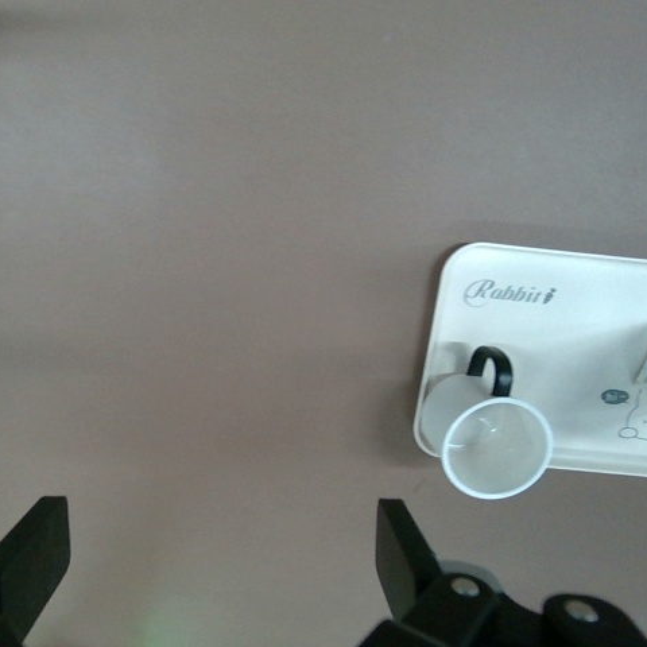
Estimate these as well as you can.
Does the black handle at (503, 376) appear on the right-hand side relative to the gripper? Return JSON.

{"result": true}

How far must the jaws travel forward to reach the level of the black handle at (503, 376) (cm)? Return JSON.

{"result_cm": 28.5}

